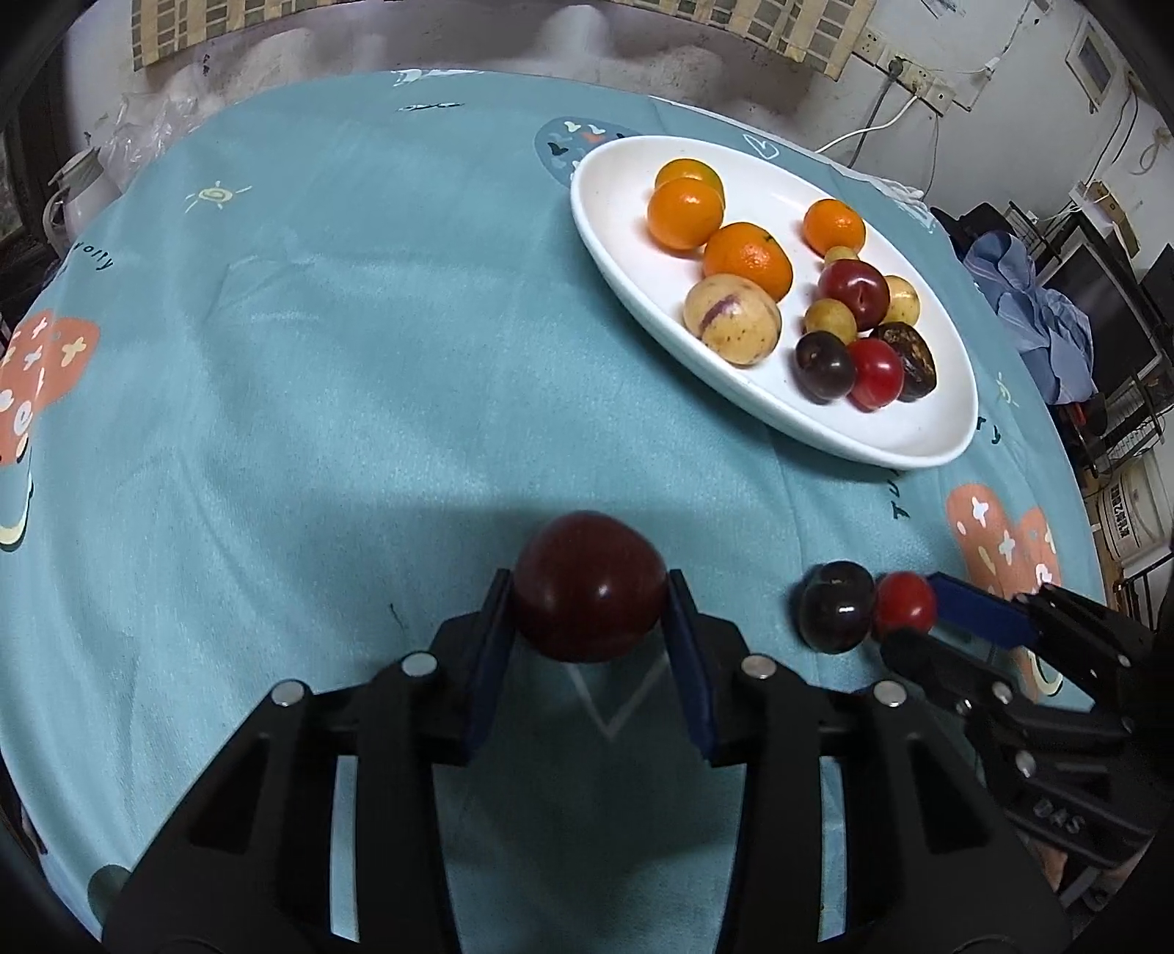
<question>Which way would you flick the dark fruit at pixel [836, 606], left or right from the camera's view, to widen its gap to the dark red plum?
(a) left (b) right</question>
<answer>b</answer>
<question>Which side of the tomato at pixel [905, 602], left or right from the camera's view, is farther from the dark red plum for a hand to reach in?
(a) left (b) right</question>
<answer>b</answer>
